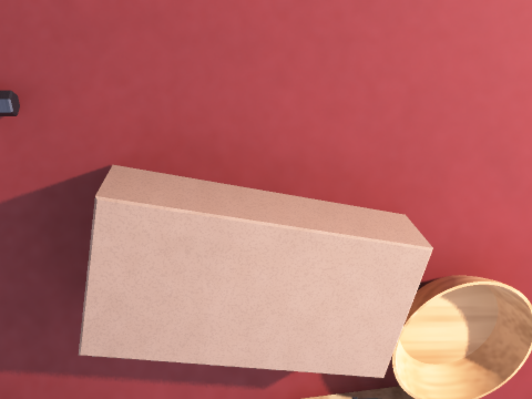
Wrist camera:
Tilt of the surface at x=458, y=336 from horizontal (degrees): 0
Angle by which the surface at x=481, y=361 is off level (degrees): 63
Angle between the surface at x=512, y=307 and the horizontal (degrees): 65
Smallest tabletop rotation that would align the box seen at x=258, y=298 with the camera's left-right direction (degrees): 13
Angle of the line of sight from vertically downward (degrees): 24
